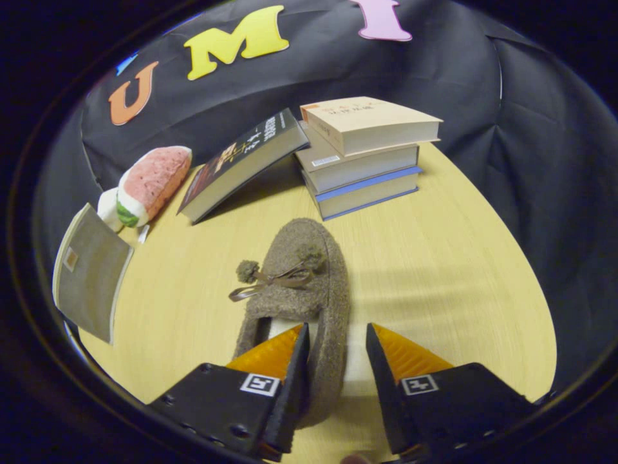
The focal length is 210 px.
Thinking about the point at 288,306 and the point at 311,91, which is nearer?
the point at 288,306

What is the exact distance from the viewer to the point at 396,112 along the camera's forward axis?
23.0 centimetres

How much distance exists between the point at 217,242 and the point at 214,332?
6.28 inches

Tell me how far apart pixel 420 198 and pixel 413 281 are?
15.7 cm

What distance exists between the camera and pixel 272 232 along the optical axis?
285 millimetres

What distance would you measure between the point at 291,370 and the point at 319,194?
0.750ft

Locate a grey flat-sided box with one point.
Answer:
[89,280]

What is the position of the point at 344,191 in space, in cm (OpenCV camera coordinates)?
(4.5, -6.0, 26.2)

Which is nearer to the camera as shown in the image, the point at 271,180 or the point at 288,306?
the point at 288,306

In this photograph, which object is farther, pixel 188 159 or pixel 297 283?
pixel 188 159

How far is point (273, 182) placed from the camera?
15.62 inches

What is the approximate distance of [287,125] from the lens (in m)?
0.265

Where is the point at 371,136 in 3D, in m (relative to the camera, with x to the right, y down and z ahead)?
(0.071, -0.135, 0.220)

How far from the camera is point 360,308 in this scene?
0.576 feet

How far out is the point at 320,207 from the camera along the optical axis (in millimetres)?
269

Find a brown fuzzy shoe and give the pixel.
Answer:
(304, 264)

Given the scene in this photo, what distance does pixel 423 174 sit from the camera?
0.313 metres

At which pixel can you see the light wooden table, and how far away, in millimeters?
[443, 270], 176 millimeters

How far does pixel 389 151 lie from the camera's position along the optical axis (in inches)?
9.45

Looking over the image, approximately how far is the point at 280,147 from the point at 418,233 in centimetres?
23.1

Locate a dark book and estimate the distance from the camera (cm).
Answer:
(243, 164), 28.8 cm

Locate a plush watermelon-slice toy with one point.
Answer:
(150, 183)
